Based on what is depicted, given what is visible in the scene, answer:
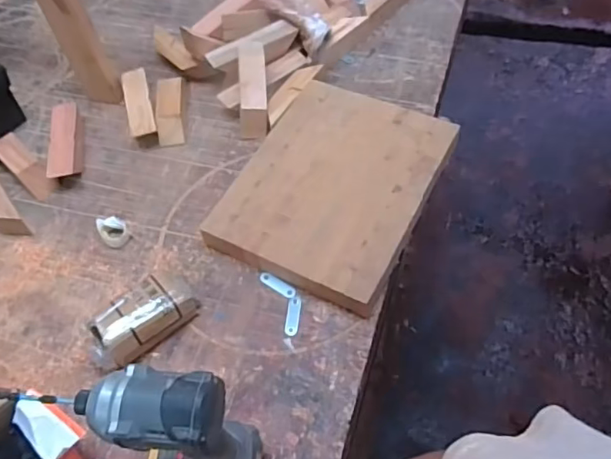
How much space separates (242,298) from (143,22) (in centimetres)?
69.3

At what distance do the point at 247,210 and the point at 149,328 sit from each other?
8.15 inches

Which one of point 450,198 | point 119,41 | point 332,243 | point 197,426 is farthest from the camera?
point 450,198

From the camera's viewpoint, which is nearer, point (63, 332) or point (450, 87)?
point (63, 332)

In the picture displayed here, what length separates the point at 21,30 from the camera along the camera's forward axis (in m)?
1.16

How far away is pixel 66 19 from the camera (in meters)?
0.84

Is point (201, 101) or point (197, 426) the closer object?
point (197, 426)

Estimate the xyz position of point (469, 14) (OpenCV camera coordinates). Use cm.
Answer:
(78.9, -103.3, 266.7)

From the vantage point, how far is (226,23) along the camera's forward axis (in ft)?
3.10

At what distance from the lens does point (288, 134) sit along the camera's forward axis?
2.806ft

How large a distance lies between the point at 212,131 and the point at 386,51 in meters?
0.35

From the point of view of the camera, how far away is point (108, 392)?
0.44m

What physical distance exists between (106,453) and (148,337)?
0.14m

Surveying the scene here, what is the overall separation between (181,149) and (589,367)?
127.2 centimetres

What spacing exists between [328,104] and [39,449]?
2.020 feet

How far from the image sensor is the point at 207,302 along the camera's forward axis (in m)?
0.75

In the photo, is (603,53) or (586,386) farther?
(603,53)

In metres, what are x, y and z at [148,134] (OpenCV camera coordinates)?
(-0.256, -0.156, 0.909)

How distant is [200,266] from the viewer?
30.78 inches

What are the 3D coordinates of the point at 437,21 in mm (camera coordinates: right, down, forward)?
(251, -396, 1056)

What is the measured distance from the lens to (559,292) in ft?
5.49

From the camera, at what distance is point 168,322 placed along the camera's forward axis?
0.71 metres

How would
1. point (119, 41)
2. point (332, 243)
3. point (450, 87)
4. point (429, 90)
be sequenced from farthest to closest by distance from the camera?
point (450, 87)
point (119, 41)
point (429, 90)
point (332, 243)
